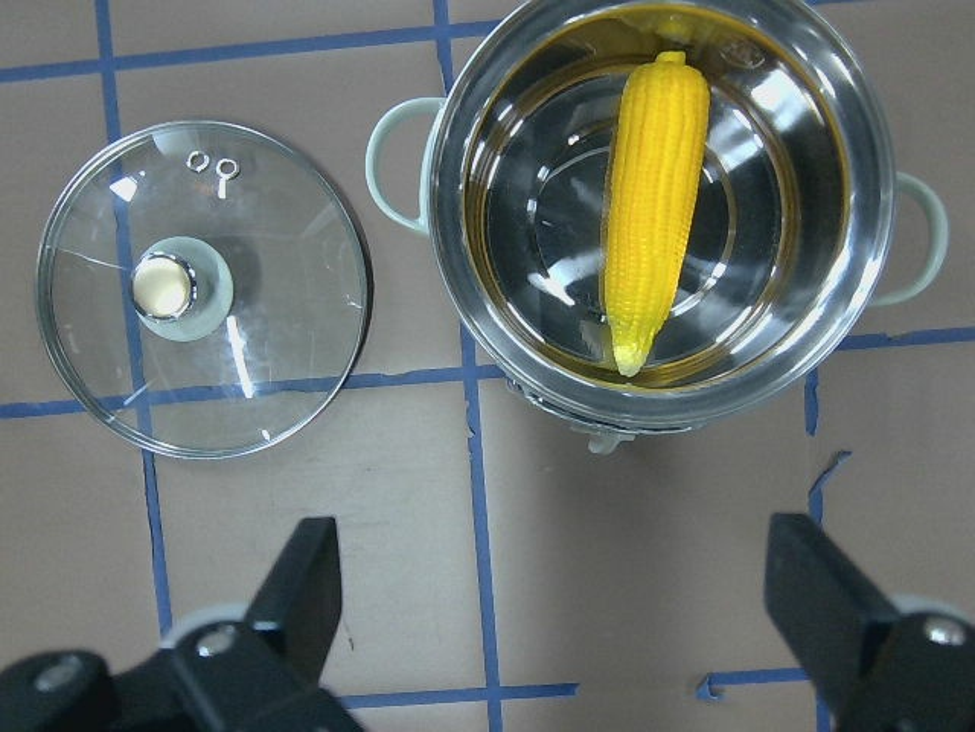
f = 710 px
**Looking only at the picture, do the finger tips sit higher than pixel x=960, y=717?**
yes

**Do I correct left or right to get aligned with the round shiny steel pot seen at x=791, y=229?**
right

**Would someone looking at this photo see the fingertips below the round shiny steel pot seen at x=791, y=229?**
yes

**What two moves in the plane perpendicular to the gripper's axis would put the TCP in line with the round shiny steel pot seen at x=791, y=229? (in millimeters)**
right 155, up 62

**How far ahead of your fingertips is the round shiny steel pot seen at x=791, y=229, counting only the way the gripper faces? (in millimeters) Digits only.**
286

